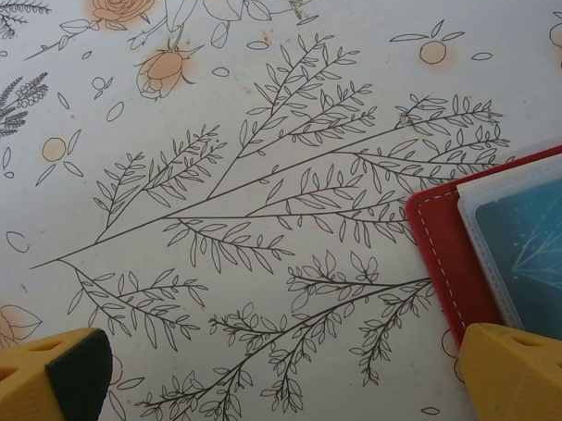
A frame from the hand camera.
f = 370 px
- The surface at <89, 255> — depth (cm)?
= 11.8
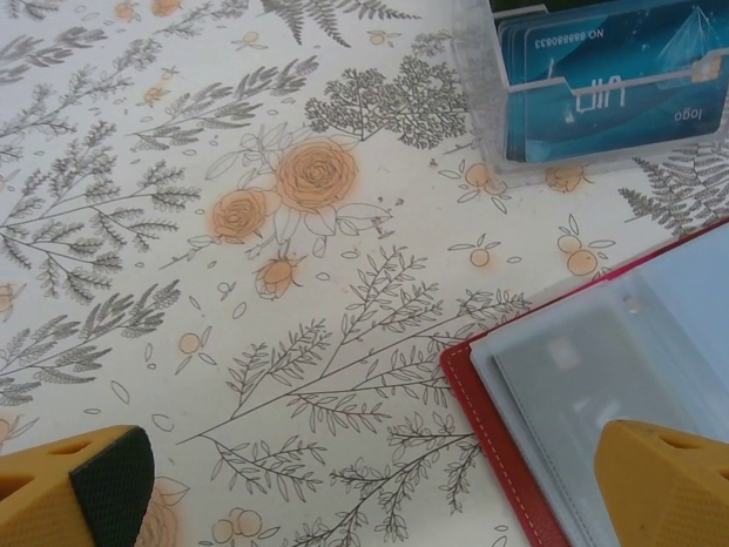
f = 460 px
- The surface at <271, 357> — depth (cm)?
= 19.7
